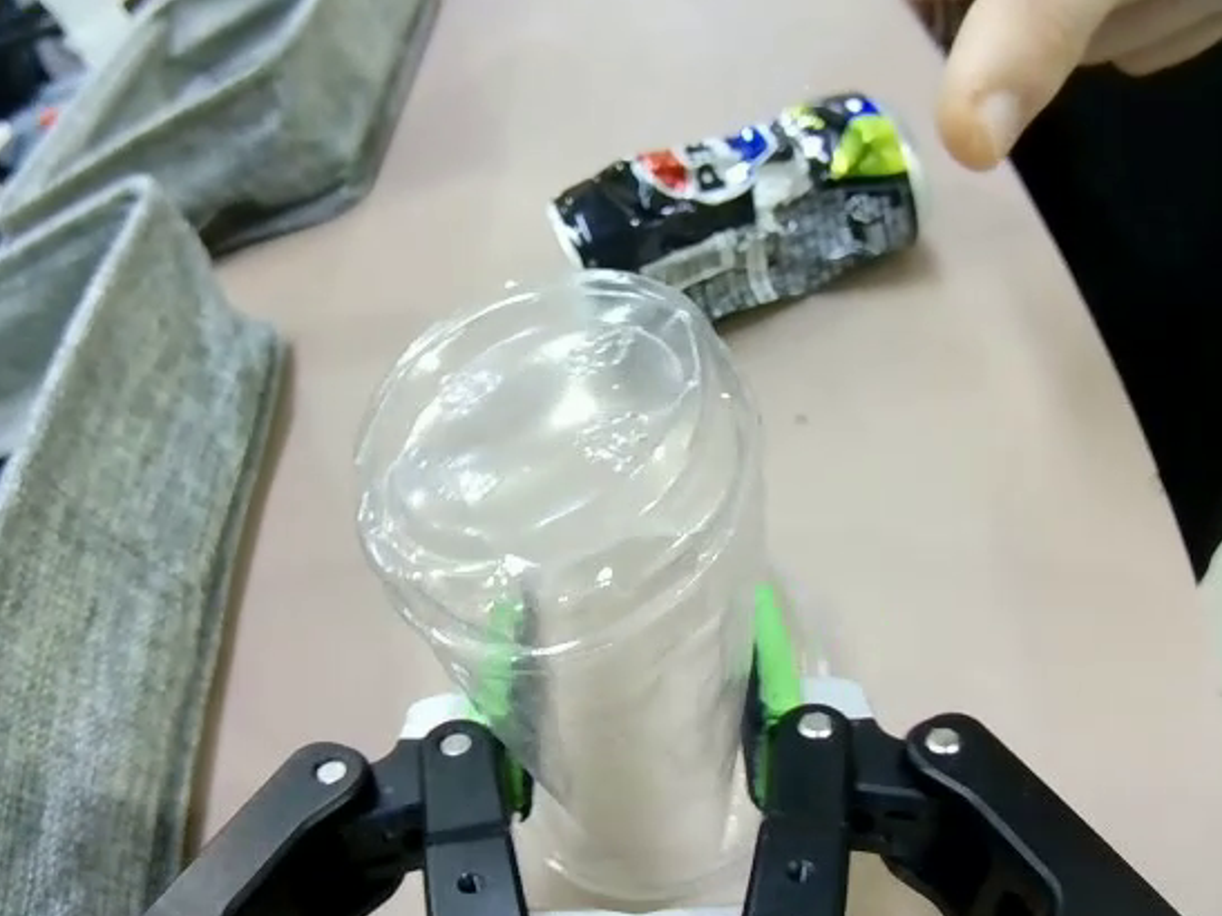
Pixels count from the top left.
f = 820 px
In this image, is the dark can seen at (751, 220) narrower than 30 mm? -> No.
